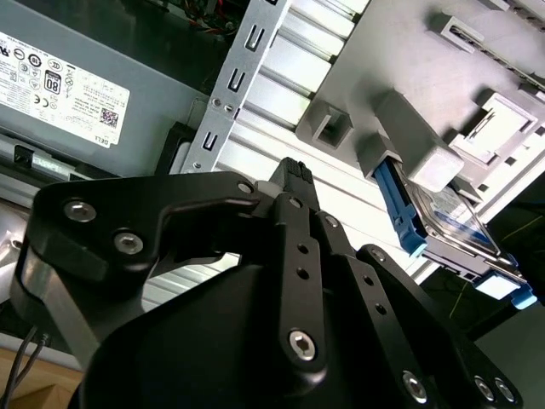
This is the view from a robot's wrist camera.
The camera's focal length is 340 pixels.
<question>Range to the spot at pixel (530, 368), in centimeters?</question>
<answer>151.2cm</answer>
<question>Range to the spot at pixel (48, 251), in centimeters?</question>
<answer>6.9cm</answer>
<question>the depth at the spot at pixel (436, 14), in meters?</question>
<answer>0.292m</answer>
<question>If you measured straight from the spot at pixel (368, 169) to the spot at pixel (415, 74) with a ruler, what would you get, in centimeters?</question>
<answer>10.1cm</answer>
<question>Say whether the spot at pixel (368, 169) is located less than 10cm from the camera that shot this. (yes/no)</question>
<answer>No</answer>
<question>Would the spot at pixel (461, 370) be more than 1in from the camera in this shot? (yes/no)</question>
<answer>Yes</answer>
